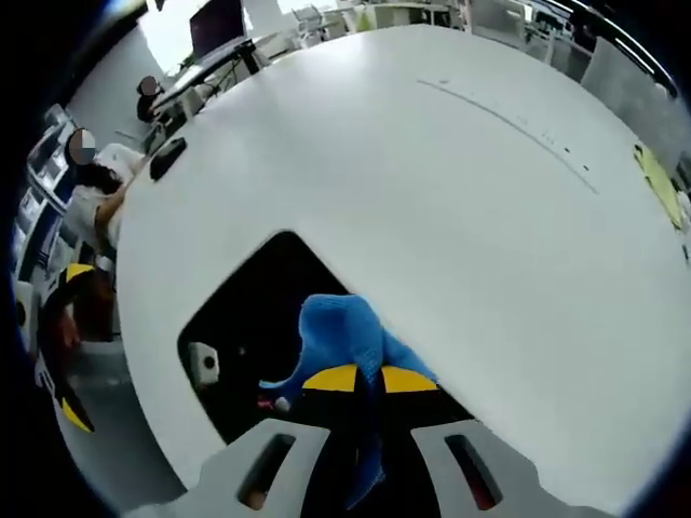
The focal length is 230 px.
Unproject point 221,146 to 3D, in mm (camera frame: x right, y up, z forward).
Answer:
(-206, 175, 261)

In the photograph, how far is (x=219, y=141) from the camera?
27.0 cm

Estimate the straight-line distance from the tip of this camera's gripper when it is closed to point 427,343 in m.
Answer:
0.03

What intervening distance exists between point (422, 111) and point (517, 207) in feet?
0.51

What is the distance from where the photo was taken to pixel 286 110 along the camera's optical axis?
262mm

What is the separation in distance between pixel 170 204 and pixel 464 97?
1.446 ft

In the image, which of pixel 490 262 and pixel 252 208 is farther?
pixel 252 208

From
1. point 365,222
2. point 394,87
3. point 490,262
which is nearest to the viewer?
point 490,262

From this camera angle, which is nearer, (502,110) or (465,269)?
(465,269)

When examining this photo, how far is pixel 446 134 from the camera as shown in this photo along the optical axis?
0.20 metres

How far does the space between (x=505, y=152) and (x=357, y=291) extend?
203 mm

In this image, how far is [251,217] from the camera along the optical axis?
0.631ft

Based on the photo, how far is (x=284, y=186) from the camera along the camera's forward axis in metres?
0.20

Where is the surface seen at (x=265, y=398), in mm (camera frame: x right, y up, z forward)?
(-65, -94, 128)

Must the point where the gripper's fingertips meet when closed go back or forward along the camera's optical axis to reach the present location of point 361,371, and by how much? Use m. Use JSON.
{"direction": "back", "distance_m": 0.022}

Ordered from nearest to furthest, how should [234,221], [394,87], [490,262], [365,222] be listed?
[490,262] → [365,222] → [234,221] → [394,87]

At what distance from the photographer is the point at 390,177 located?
0.18 m

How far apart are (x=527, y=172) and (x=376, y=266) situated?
0.18 m

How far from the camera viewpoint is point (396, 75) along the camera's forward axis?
0.26 m

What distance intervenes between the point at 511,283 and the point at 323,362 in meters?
0.14

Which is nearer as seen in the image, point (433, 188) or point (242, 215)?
point (433, 188)

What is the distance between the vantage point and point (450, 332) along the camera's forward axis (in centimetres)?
13.2

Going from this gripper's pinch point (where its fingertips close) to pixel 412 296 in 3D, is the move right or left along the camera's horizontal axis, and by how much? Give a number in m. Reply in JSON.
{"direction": "right", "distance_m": 0.023}

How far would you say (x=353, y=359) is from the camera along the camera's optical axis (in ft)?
0.36

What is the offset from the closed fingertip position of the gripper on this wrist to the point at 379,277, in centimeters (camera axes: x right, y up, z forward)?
(0.2, 4.6, 2.5)

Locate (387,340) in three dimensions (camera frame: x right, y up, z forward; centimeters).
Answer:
(1.5, -4.2, 11.8)

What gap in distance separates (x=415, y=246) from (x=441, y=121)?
161 millimetres
